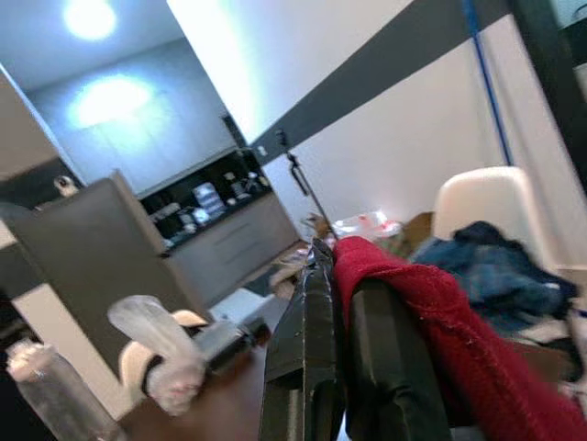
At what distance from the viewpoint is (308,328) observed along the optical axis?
0.068m

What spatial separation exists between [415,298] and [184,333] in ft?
2.701

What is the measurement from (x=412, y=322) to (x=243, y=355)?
2.671ft

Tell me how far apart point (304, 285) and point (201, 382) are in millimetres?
793

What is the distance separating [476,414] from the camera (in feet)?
0.213

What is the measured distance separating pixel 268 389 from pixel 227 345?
0.807 meters

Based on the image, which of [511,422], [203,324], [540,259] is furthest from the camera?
[203,324]

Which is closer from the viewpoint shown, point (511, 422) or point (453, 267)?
point (511, 422)

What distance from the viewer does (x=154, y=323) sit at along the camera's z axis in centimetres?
79.5

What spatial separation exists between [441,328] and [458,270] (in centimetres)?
80.3

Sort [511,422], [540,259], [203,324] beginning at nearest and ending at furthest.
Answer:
1. [511,422]
2. [540,259]
3. [203,324]

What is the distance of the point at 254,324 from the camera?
913 mm

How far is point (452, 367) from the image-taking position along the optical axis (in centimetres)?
6.7

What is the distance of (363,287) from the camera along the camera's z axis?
7.4cm

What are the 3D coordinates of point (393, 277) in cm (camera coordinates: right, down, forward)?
(1.9, 1.1, 7.3)

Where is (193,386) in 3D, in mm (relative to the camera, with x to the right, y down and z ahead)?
(-206, 335, 763)

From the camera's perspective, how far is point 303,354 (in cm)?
6.4

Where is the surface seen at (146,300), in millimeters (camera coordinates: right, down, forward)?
(-332, 180, 844)

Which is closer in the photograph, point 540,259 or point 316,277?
point 316,277

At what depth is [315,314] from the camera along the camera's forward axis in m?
0.070

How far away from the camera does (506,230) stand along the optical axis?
2.710 ft

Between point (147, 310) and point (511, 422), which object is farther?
point (147, 310)
